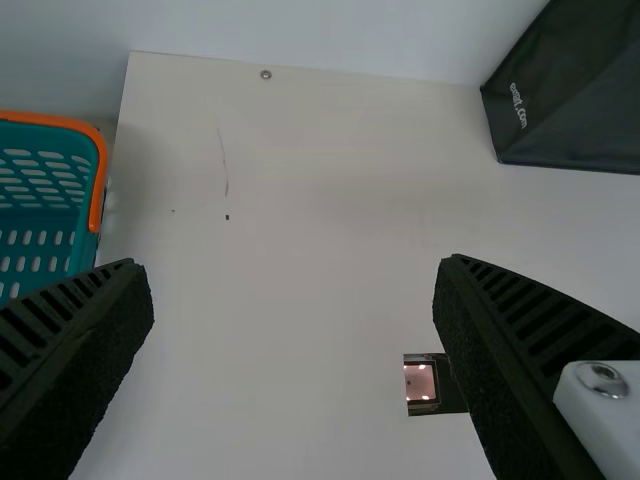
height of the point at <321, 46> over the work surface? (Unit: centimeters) 3.9 cm
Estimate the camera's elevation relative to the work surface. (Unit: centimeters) 40.8 cm
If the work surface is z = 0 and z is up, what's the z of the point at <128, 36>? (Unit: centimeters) 2.5 cm
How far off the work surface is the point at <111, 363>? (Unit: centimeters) 30.2 cm
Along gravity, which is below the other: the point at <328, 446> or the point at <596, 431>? The point at <328, 446>
